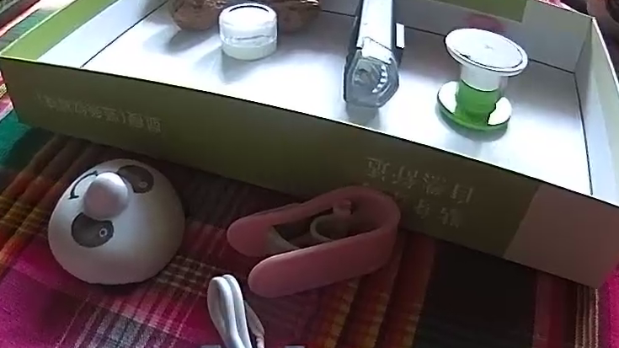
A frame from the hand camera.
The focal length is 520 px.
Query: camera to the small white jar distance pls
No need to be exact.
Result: 226 mm, roughly.
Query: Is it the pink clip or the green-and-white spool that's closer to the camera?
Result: Closer: the pink clip
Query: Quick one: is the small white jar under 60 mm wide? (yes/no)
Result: yes
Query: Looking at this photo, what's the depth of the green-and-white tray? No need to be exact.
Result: Looks like 161 mm.
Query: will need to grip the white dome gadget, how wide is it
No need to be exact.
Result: Something like 40 mm.
